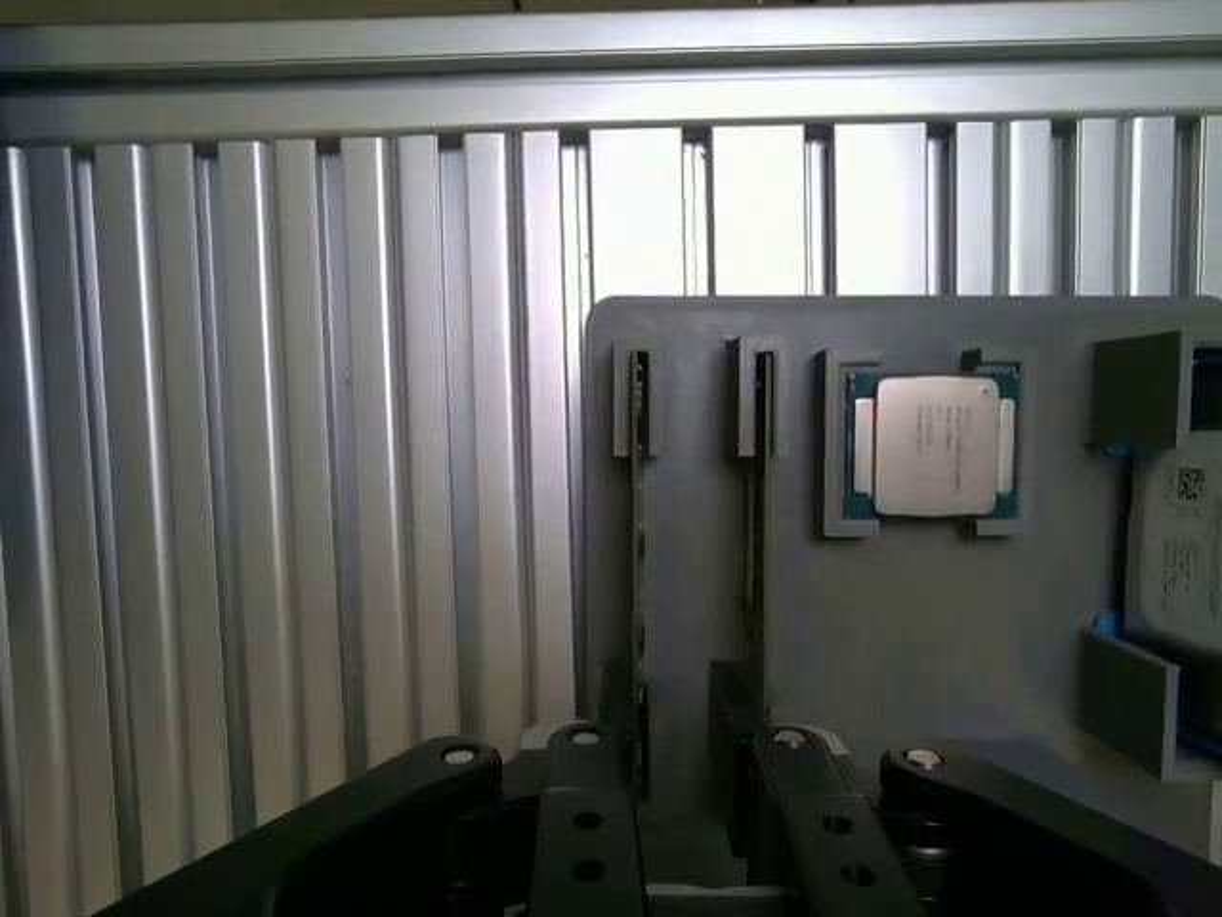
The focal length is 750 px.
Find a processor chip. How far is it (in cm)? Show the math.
Location: (936, 421)
Endpoints: (938, 377), (938, 514)
Size in the image = 514 - 377 = 137 px
Physical size: about 4.2 cm
Distance = focal length * physical size / size in the image = 750 * 4.2 / 137 = 23.0 cm
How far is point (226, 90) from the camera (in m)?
0.249
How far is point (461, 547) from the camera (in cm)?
25.7
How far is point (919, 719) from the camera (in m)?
0.246
